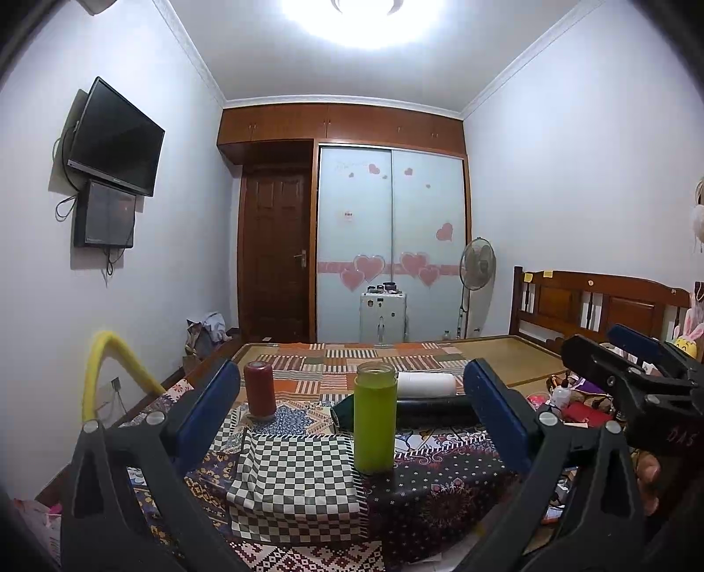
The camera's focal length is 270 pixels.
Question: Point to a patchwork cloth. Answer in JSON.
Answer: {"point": [307, 484]}

